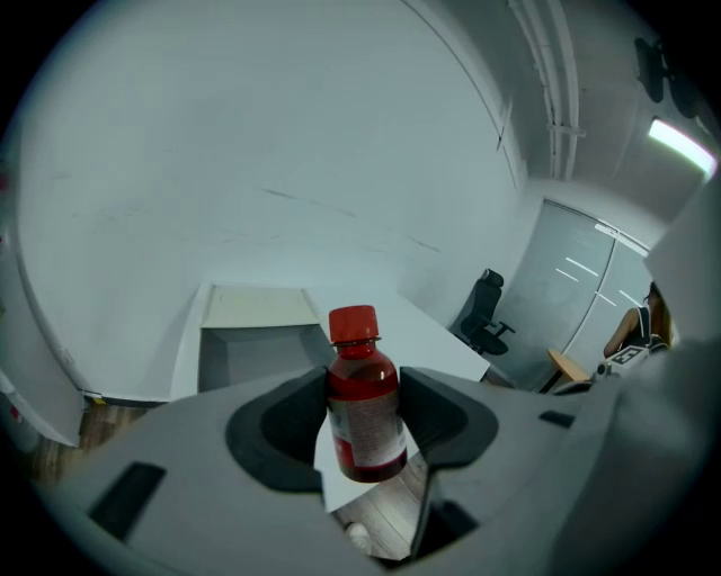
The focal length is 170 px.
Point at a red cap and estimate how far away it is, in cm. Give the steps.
Position in the image: (354, 323)
Edges: (330, 326), (376, 321)
Size in pixels = √((376 - 330)² + (326 - 321)²) = 46 px
Physical size ≈ 2.6 cm
Depth = focal length · physical size / size in pixels = 170 · 2.6 / 46 = 9.6 cm
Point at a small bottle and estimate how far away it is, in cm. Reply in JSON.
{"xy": [362, 385], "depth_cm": 7.7}
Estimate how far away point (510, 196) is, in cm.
134.0
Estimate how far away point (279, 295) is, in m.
0.38
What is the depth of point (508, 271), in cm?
177.4
